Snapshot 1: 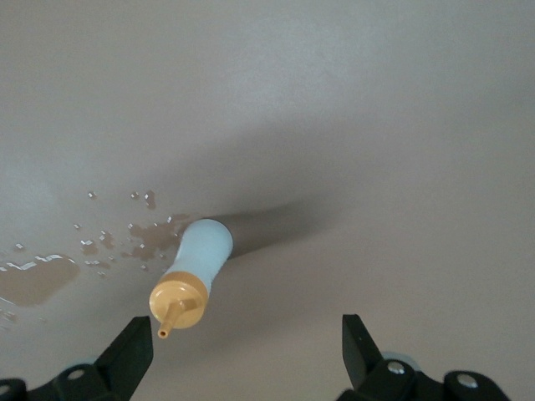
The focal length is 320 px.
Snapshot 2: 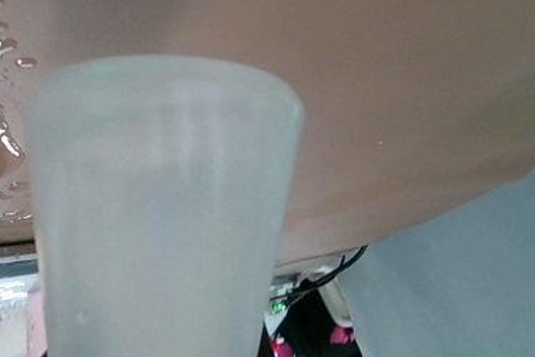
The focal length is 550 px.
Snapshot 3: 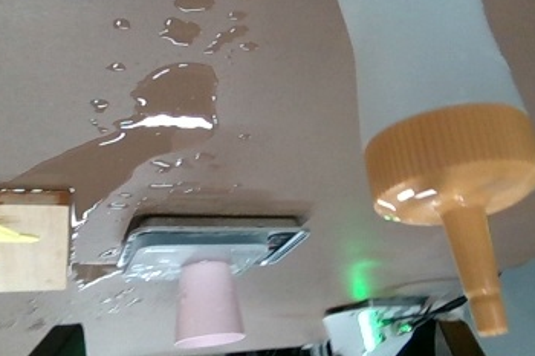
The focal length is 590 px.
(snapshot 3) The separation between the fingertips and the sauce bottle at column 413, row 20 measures 10.2 cm.
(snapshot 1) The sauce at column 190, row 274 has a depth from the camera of 32.4 cm.
